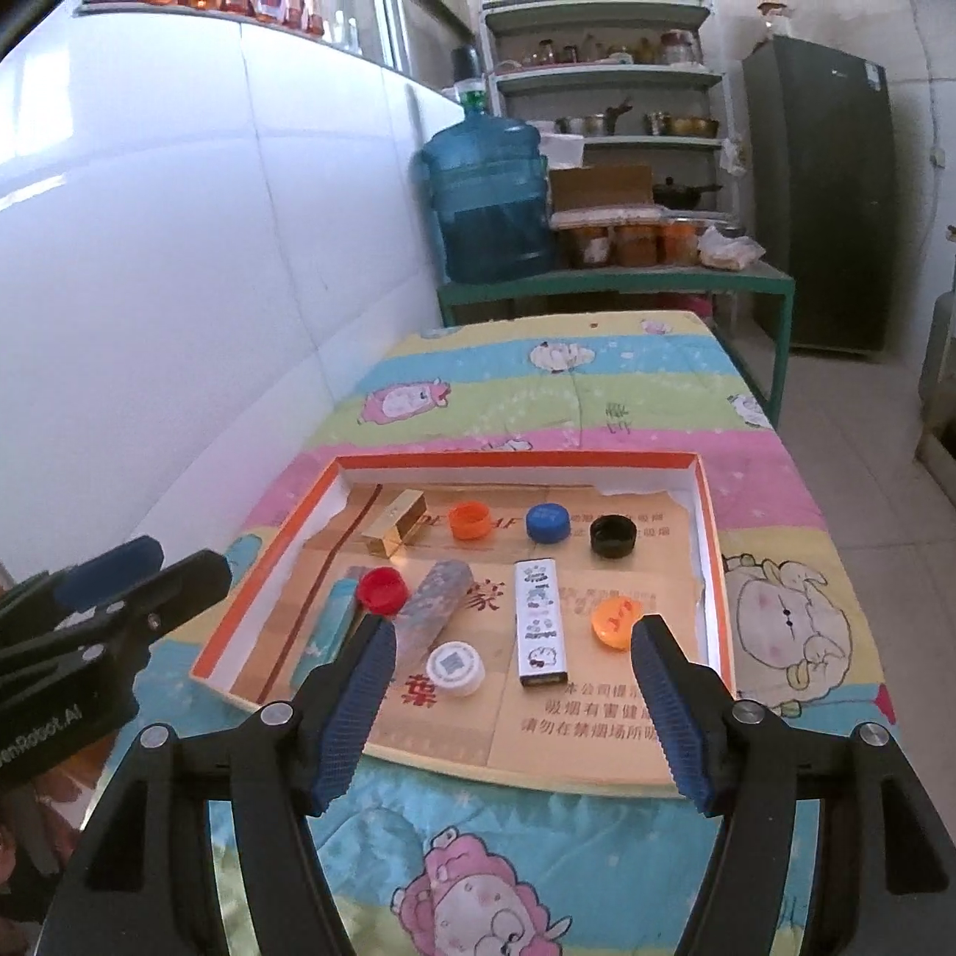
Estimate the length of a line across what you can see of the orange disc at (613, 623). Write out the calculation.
Real size ≈ 2.9 cm
Edges: (605, 644), (625, 595)
Apparent size = sqrt((625 - 605)^2 + (644 - 595)^2) = 53 px
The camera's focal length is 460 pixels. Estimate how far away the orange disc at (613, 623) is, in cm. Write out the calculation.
Depth = focal length * real size / apparent size = 460 * 2.9 / 53 = 25.2 cm
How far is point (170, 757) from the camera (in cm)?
5.5
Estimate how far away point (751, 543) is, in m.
0.278
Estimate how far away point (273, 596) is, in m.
0.291
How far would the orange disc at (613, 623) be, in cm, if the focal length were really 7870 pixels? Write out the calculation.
Depth = focal length * real size / apparent size = 7870 * 2.9 / 53 = 430.6 cm
